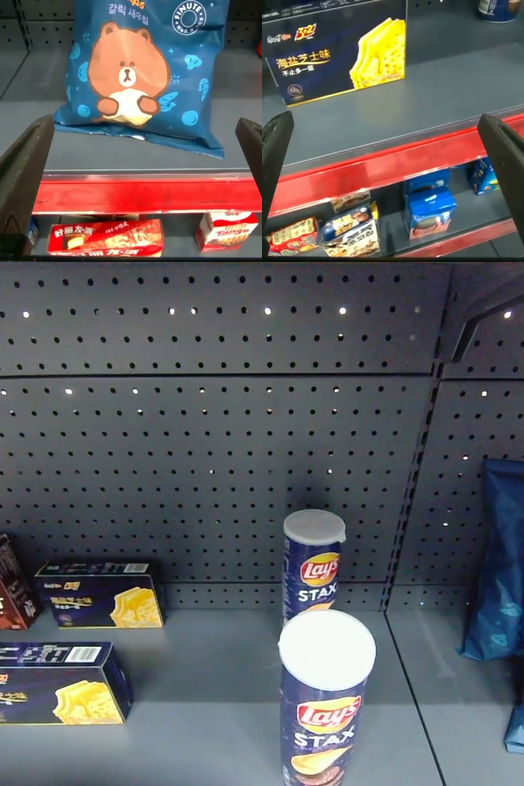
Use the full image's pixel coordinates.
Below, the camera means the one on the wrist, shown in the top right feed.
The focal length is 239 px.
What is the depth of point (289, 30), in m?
0.235
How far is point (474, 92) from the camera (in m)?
0.291
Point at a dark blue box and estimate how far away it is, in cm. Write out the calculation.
Location: (337, 54)
Opposite edges: (267, 61), (406, 31)
Size in pixels = √((406 − 267)² + (61 − 31)²) = 142 px
Physical size ≈ 15.7 cm
Depth = focal length × physical size / size in pixels = 239 × 15.7 / 142 = 26.4 cm
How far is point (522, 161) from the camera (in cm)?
9.0
